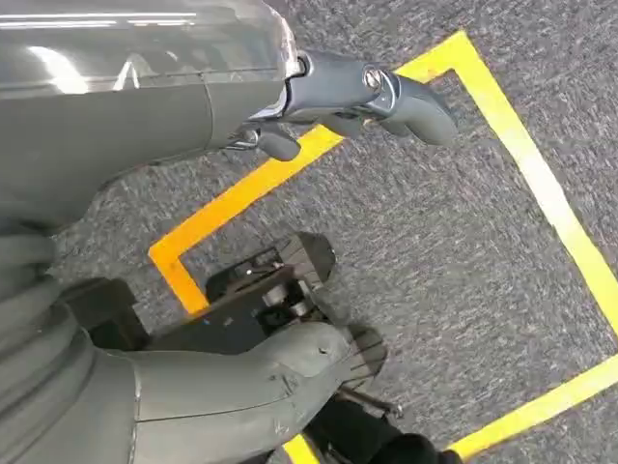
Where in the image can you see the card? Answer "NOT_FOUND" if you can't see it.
NOT_FOUND
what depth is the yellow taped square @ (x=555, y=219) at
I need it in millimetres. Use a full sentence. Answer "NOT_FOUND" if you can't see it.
The photo places the yellow taped square @ (x=555, y=219) at a depth of 335 mm.
